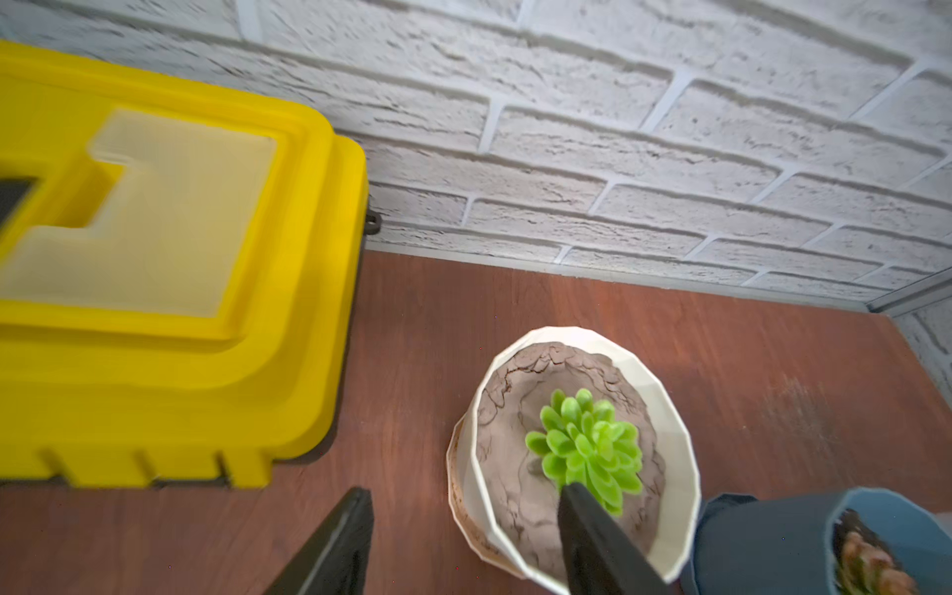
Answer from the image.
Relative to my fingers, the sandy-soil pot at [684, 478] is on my right.
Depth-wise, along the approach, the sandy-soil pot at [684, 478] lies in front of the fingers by 7.8 cm.
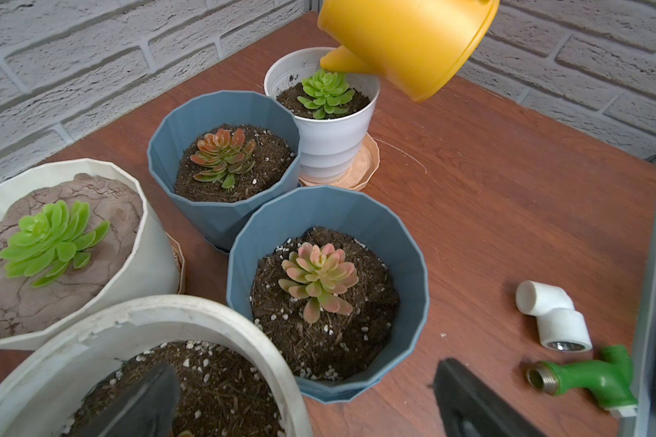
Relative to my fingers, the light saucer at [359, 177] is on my right.
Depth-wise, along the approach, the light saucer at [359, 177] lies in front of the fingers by 30.2 cm.
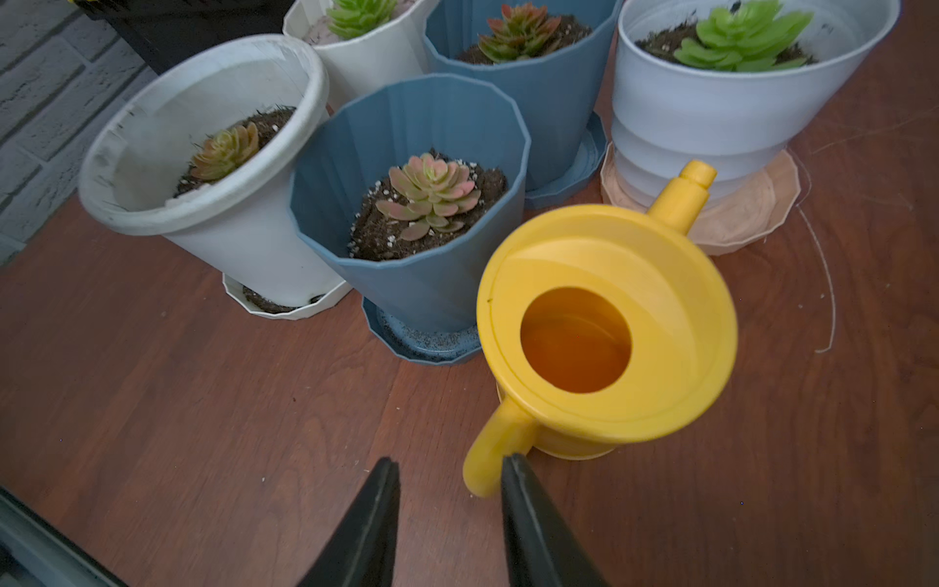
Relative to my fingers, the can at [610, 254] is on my right.
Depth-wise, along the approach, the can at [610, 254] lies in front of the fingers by 7.1 cm.
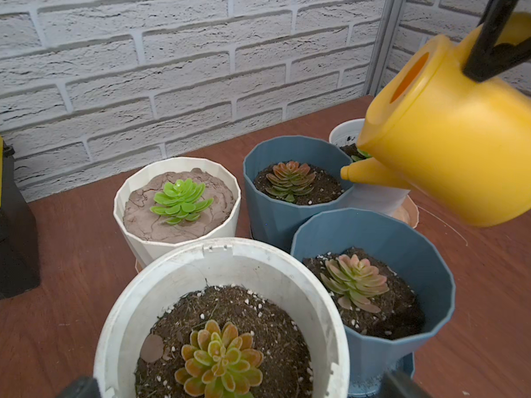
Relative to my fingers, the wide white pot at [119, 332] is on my left.
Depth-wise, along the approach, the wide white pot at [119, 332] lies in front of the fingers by 9.2 cm.
